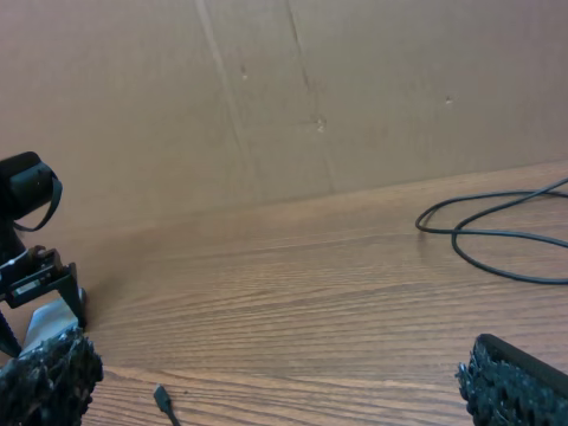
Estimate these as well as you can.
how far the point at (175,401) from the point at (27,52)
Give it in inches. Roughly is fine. Estimated: 29 in.
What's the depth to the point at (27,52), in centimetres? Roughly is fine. It's roughly 73 cm from the lens.
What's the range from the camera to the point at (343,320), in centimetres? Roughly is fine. I'd say 38 cm.
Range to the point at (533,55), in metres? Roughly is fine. Its depth is about 0.49 m.
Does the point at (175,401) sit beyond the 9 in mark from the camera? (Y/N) Y.
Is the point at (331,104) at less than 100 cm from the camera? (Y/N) Y.
